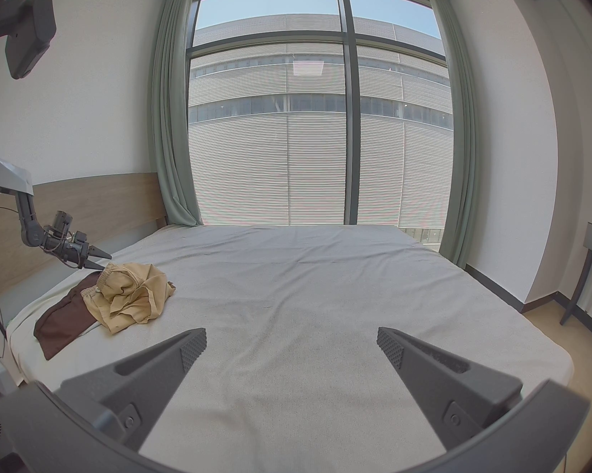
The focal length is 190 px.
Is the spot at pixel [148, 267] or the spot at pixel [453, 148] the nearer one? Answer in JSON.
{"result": "spot at pixel [148, 267]"}
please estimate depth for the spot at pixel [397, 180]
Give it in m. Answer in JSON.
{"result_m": 1.38}
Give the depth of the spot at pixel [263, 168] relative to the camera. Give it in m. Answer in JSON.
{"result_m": 1.46}
